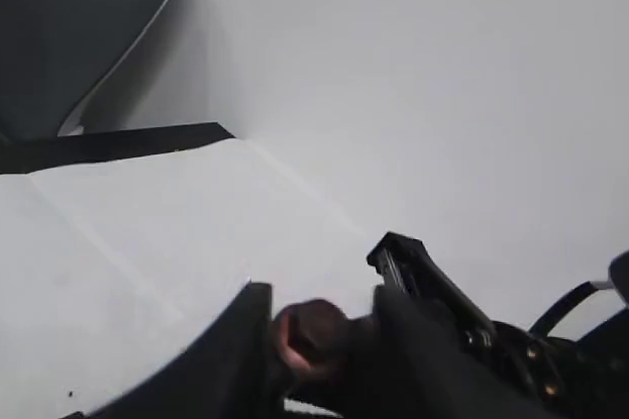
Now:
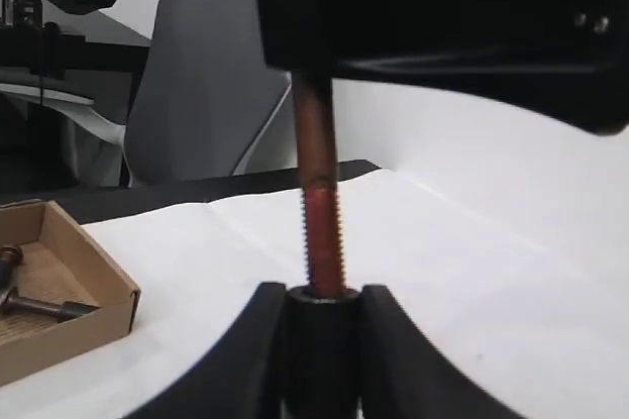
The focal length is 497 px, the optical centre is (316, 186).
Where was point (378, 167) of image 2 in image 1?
[230, 134]
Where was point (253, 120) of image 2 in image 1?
[97, 64]
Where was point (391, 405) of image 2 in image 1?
on the gripper
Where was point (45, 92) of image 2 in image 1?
out of view
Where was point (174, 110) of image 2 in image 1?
[0, 29]
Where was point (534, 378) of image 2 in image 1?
hidden
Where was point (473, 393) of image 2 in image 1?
on the gripper
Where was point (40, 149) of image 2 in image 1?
out of view
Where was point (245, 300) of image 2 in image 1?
[60, 299]
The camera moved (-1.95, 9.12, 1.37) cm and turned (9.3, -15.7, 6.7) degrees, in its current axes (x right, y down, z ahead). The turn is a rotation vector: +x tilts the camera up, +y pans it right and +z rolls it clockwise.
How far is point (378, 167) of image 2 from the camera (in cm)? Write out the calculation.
In image 1: (230, 134)
Lens distortion: small
Without the rotation = (230, 134) rotated by (-9.3, 15.7, -6.7) degrees = (367, 218)
Parallax in y = 218 - 167 = 51 px
Pixels from centre = 218 - 186 = 32 px
Depth = (focal length * move down - pixels from centre * move ahead) / parallax = (497 * 9.12 - 32 * 1.37) / 51 = (4532.64 - 43.84) / 51 = 4488.8 / 51 = 88.0 cm
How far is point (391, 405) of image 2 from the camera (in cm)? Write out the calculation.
In image 1: it moves with the camera, so can't triangulate
Depth: about 7.8 cm
